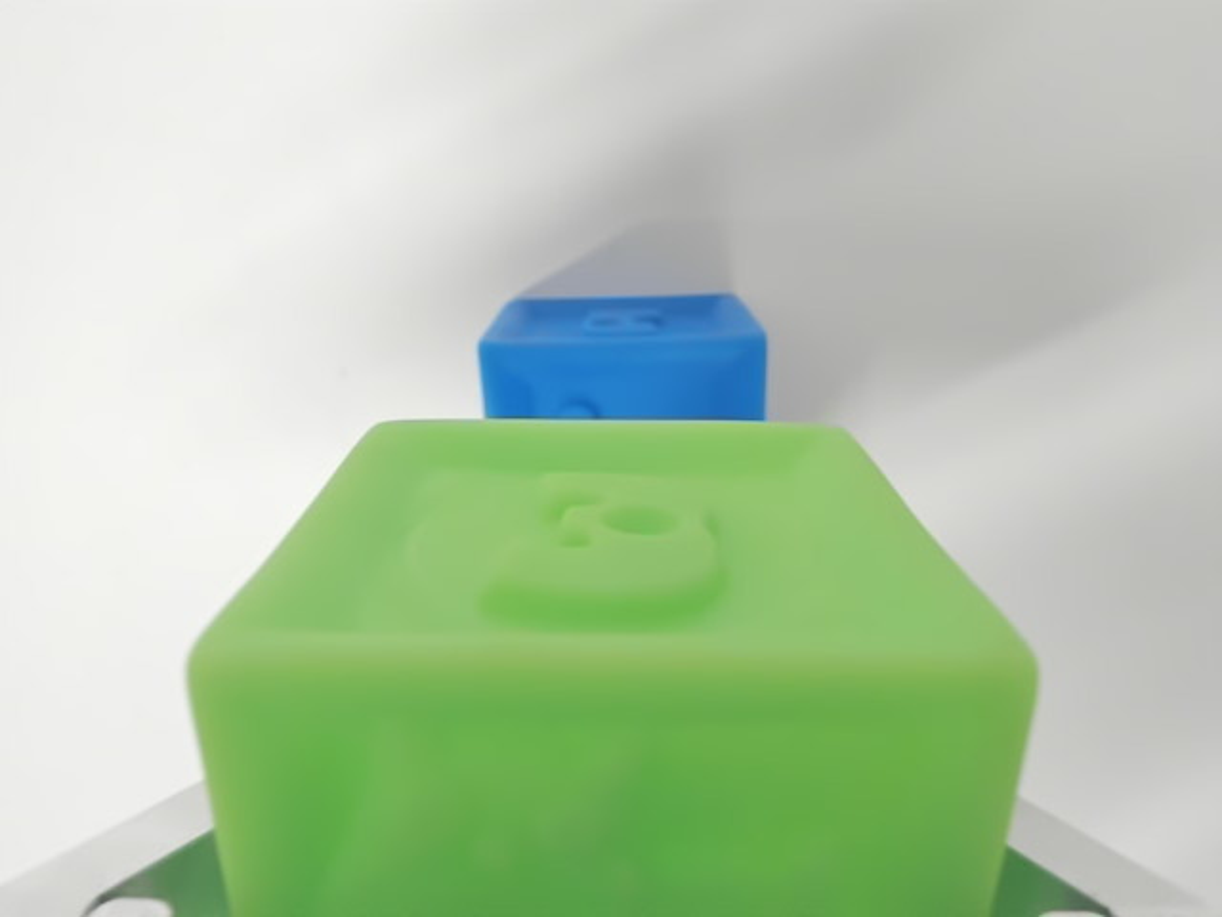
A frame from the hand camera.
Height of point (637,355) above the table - 5.0 centimetres
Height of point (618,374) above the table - 5.0 centimetres
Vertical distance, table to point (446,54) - 0.0 centimetres
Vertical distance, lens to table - 22.4 centimetres
